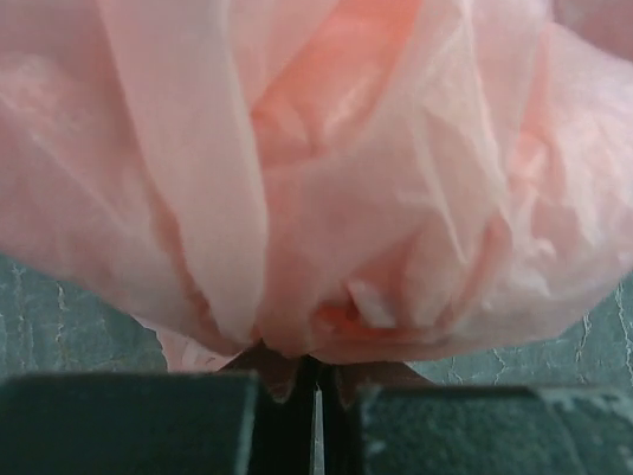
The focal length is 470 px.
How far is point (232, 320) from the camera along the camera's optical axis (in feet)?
0.284

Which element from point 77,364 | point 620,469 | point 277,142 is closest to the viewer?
point 620,469

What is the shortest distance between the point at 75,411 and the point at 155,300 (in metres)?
0.055

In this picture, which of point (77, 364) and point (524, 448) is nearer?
point (524, 448)

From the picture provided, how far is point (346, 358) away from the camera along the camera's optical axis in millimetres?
86

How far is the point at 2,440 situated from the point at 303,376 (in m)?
0.051

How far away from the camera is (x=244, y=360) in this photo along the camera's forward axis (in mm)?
87

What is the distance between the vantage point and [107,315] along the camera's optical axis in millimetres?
256

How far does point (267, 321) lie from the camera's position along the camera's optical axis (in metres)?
0.088

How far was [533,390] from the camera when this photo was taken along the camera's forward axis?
33 mm

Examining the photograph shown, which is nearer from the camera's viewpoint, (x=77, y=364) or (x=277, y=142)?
(x=277, y=142)

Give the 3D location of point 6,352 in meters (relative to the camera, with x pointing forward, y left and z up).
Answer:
(0.248, 0.165, -0.061)

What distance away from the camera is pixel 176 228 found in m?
0.081

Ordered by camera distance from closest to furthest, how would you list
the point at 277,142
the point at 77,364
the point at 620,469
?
the point at 620,469
the point at 277,142
the point at 77,364

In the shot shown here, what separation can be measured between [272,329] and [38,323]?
0.219m

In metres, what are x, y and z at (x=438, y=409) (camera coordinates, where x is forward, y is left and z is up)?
(0.033, -0.009, -0.012)

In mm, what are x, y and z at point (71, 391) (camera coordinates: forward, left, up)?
(34, 18, -11)

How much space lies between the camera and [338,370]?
8.2cm

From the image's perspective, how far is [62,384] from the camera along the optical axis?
3.5cm

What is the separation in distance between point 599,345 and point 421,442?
0.296 m

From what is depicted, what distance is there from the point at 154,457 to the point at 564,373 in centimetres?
29.2

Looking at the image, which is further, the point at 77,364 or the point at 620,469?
the point at 77,364
